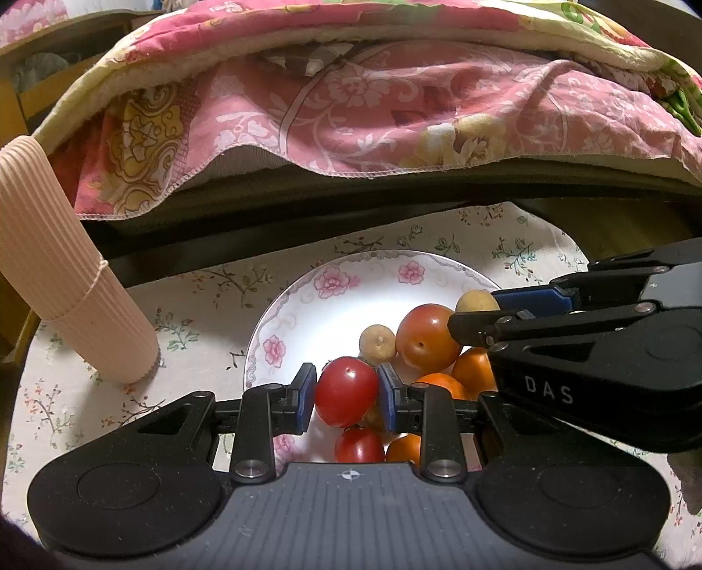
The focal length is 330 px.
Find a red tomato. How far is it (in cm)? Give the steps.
Pixel: (347, 386)
Opposite edges: (329, 425), (361, 361)
Span in pixels = sqrt((361 - 329)^2 + (425 - 361)^2) = 72 px
True span: about 3.4 cm
Depth = focal length * true span / span in pixels = 330 * 3.4 / 72 = 15.6 cm
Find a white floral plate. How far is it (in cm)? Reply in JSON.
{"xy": [315, 323], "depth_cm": 22.1}
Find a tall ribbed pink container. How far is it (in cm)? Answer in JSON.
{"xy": [98, 335], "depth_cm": 16.1}
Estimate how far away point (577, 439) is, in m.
0.061
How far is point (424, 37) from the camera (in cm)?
19.2
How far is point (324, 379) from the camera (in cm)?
14.9
